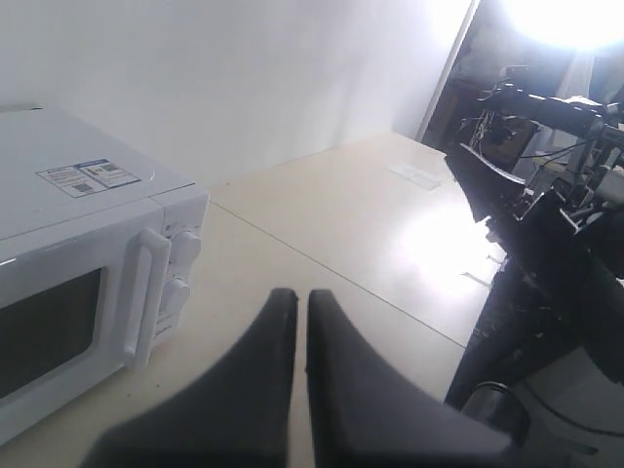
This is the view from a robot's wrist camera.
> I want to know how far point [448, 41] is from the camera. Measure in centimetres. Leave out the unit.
228.1
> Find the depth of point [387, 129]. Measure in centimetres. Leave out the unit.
213.2
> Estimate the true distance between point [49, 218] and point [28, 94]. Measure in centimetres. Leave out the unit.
32.7
